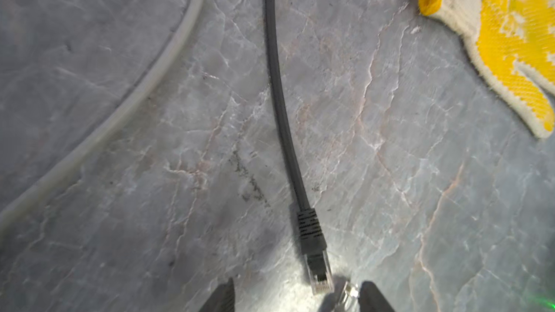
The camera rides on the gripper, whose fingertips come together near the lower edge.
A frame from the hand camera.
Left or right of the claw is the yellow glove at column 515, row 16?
right
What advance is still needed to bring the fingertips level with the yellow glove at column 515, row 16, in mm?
181
